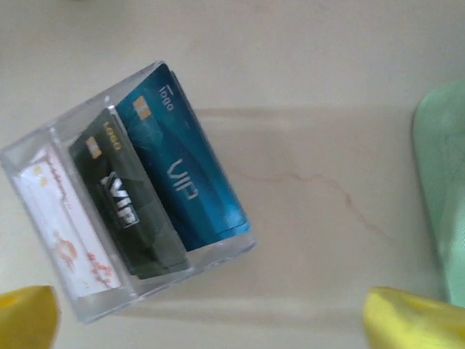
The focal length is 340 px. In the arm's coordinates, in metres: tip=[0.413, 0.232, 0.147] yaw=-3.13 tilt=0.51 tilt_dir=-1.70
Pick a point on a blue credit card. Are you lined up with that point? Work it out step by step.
Blue credit card: pixel (170, 142)
Spot straight below the gripper: (197, 256)
Error right in the picture ≈ -0.014 m
Error up in the picture ≈ 0.056 m
Picture right, in the arm's axes = (cos(yaw), sin(yaw)) = (cos(-3.13), sin(-3.13)) = (-1.000, -0.012)
Picture up, in the arm's axes = (-sin(yaw), cos(yaw)) = (0.012, -1.000)
Move = error right × picture right + error up × picture up = -0.014 × (-1.000, -0.012) + 0.056 × (0.012, -1.000) = (0.015, -0.056) m
Goal = tip + move = (0.413, 0.232) + (0.015, -0.056) = (0.428, 0.176) m
Distance to move = √(0.015² + (-0.056)²) = 0.058 m
Lined up (within 0.02 m)? 0.058 ≥ 0.02, so no
